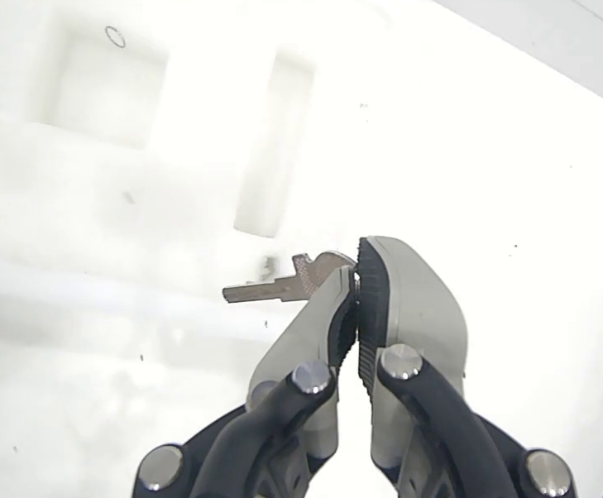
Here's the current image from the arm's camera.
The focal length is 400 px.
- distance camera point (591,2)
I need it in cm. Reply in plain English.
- The depth of point (591,2) is 99.5 cm.
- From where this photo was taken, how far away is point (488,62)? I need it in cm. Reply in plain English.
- Point (488,62) is at a depth of 26.8 cm.
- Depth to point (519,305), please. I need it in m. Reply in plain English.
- From the viewpoint of this photo, point (519,305) is 0.283 m away.
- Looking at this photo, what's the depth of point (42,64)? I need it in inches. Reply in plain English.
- The range from the camera to point (42,64) is 7.6 in.
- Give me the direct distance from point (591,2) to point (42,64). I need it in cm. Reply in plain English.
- Point (591,2) and point (42,64) are 137.8 cm apart.
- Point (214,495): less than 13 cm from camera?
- yep
